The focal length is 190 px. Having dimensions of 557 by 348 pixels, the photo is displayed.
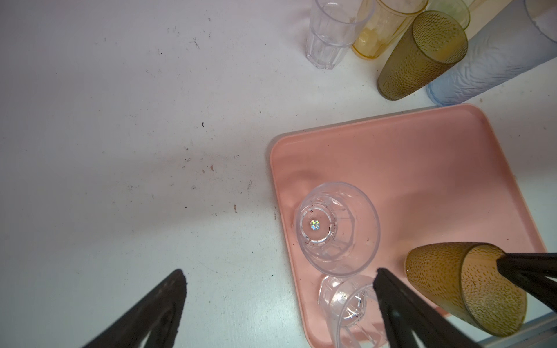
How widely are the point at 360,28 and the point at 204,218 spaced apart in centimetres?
31.8

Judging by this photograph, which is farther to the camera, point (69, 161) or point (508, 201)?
point (508, 201)

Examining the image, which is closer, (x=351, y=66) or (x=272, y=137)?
(x=272, y=137)

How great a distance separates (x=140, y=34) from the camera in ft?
1.026

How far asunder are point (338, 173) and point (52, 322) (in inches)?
15.17

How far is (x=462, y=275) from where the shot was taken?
0.181 metres

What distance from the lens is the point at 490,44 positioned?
0.808ft

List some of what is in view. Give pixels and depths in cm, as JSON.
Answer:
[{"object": "tray", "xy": [422, 168], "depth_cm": 30.7}]

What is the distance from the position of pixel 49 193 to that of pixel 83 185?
4.0cm

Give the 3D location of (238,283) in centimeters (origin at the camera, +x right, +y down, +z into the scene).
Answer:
(-5.2, 13.4, 24.8)

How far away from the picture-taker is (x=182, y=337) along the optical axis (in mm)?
230

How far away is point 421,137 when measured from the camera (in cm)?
31.9

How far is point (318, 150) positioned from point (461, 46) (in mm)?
221

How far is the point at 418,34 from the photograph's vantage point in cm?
26.2

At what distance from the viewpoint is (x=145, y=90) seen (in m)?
0.292

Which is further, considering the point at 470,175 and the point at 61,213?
the point at 470,175

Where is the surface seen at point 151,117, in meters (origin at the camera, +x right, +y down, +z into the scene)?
(-0.186, -0.074, 0.284)

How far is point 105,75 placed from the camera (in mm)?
291
